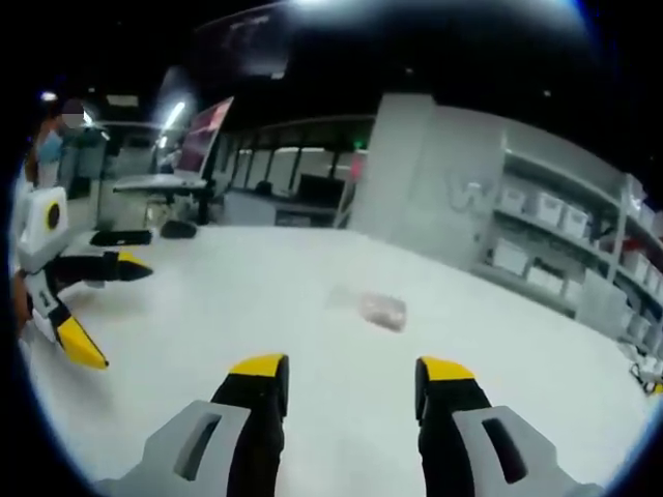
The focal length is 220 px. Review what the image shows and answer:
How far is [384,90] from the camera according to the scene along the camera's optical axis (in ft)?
8.072

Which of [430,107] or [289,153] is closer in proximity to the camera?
[430,107]

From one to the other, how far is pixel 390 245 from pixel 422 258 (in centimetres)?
16.6

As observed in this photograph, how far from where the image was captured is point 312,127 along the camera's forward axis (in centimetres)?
378.3

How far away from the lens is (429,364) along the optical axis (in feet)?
0.297

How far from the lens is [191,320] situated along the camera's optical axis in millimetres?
195

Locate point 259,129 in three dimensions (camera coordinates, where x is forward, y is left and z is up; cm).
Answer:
(437.5, 209.6, 307.2)

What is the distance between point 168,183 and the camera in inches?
15.18

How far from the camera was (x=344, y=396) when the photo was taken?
167 millimetres

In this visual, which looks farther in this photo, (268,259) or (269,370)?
(268,259)

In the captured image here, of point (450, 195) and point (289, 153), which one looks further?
point (289, 153)

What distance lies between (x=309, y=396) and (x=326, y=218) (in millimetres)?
2645

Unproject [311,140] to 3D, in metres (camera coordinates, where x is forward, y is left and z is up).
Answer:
(3.838, 0.683, 2.284)

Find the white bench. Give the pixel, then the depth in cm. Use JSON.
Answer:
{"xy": [259, 300], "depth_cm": 28.6}

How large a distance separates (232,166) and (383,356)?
18.919ft

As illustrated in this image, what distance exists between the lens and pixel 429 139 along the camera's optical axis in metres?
2.406

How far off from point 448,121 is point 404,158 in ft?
2.786

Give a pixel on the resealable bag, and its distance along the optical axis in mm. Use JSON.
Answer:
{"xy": [375, 307], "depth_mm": 321}

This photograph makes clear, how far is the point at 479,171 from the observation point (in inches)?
84.68
